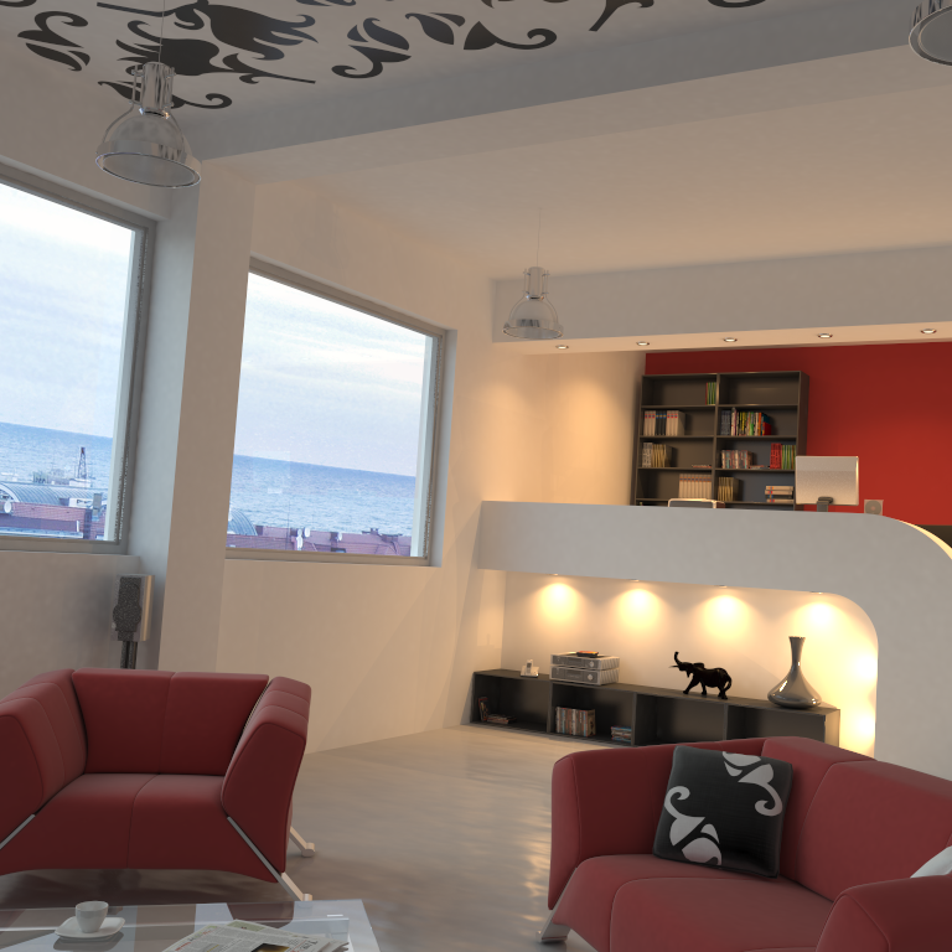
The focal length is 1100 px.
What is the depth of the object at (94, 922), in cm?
281.8
